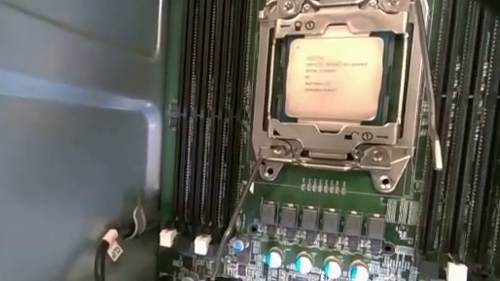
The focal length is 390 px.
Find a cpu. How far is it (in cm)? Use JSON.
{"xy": [334, 78], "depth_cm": 17.8}
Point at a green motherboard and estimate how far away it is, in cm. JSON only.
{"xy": [322, 237], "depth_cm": 19.3}
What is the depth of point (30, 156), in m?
0.14
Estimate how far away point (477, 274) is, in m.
0.16
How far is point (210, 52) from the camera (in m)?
0.21
